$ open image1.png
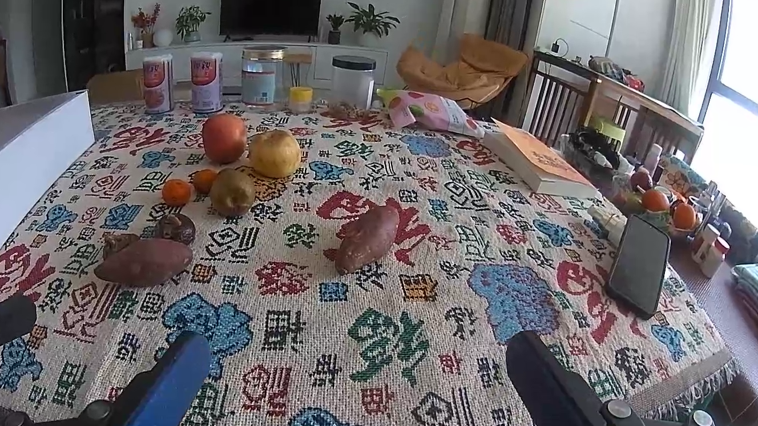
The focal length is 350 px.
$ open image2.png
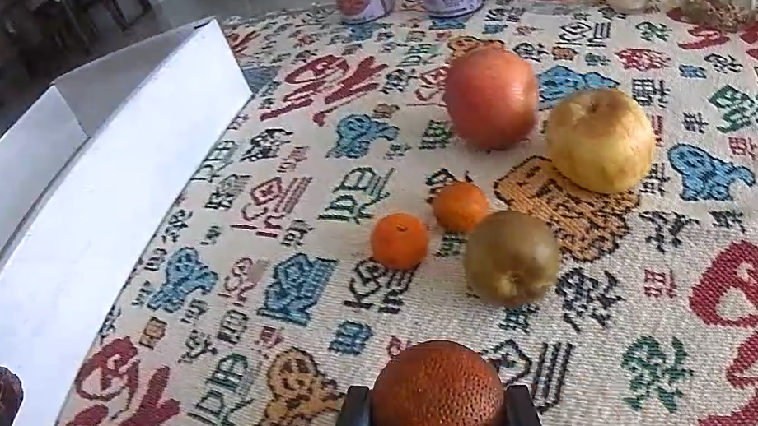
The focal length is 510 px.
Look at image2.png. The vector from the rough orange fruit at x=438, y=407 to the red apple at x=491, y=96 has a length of 243 millimeters.
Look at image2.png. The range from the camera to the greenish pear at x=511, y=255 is 235 millimeters.
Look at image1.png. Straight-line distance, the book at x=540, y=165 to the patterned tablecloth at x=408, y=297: 365 millimeters.
